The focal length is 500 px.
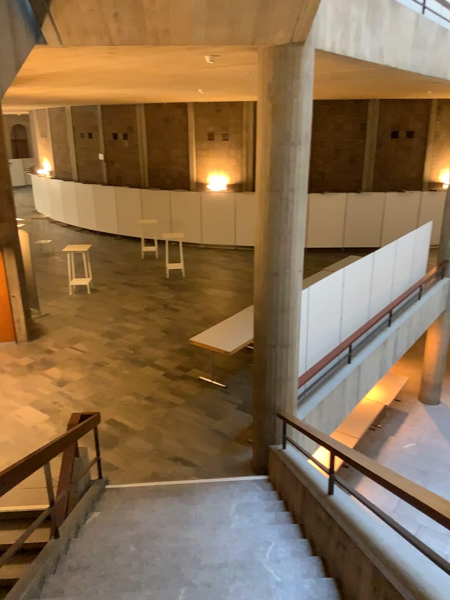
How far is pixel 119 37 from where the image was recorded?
429 cm

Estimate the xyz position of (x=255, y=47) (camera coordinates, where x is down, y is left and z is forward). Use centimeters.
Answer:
(-223, -28, 451)

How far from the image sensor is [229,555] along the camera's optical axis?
12.0ft

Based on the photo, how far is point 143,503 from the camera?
4820 millimetres

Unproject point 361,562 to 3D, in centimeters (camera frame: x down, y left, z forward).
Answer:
(147, -75, 273)

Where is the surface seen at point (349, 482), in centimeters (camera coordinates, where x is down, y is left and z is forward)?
(134, -88, 352)

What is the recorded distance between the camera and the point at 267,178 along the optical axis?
4918 mm

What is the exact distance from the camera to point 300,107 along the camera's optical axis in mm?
4605

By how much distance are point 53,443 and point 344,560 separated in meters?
2.02

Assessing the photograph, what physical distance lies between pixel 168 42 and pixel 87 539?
4.25 meters

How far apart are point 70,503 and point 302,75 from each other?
14.6ft

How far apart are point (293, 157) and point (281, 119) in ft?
1.20

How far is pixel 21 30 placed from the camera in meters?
3.77

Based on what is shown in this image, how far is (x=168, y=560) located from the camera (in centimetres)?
362

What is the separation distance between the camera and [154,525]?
4277 millimetres

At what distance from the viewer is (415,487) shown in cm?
217
